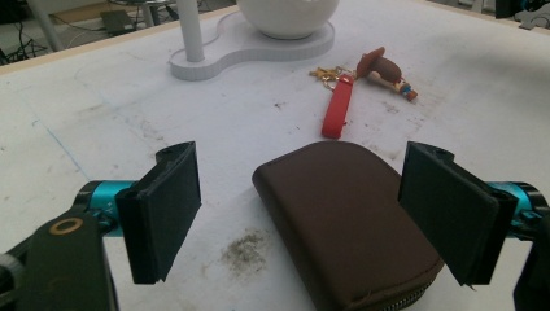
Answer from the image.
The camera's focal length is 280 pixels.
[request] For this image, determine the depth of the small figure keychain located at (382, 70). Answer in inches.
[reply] 12.2 inches
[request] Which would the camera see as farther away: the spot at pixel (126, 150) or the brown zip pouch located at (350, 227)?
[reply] The spot at pixel (126, 150)
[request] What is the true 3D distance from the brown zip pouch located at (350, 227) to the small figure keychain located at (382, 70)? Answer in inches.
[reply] 8.5 inches
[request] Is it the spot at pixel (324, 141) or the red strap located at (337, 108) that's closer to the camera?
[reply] The spot at pixel (324, 141)
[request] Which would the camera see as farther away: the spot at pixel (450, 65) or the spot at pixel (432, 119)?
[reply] The spot at pixel (450, 65)
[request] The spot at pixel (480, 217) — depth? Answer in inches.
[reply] 2.7 inches
